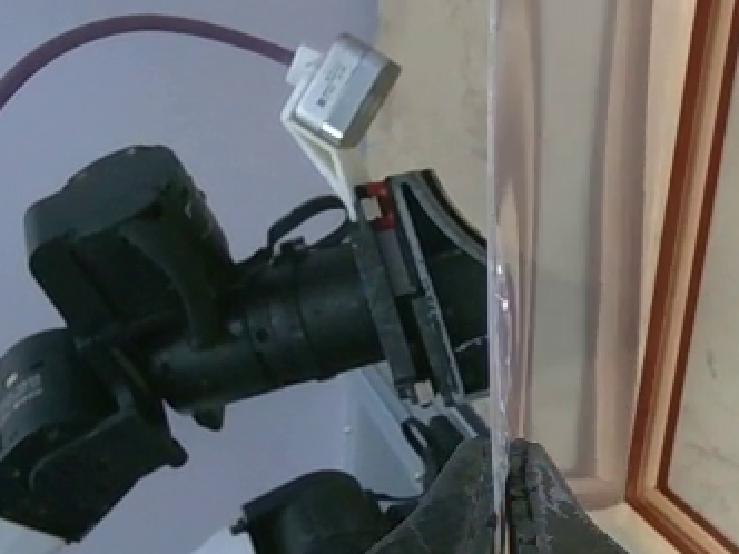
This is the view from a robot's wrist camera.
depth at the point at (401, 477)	30.0 inches
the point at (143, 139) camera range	29.0 inches
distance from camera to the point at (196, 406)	17.5 inches
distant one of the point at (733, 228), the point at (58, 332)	the point at (58, 332)
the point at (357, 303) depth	16.3 inches
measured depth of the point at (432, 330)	16.0 inches
